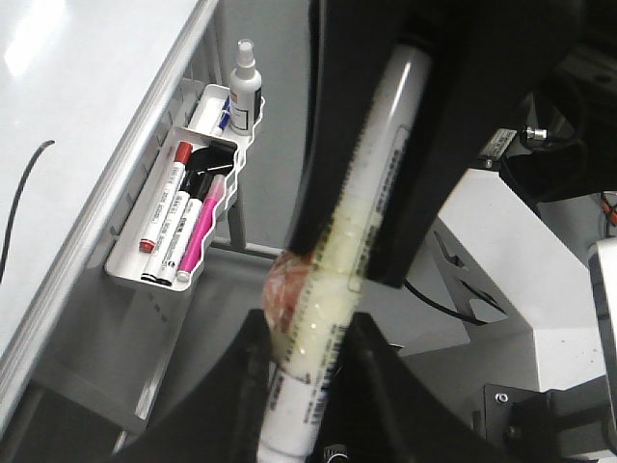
Out of the surface at 355,55 and the surface at 377,300, which one is the farther away?
The surface at 377,300.

is the surface at 78,33 more distant from the lens than the surface at 566,16
Yes.

If I'm looking through this camera, how far away is the surface at 489,63? Give it in inches.
4.1 inches.

Camera-to-surface at 97,65 range? Give it in inches.
14.6 inches.

Depth to the surface at 338,263, please. Give it in inches.
4.5 inches.

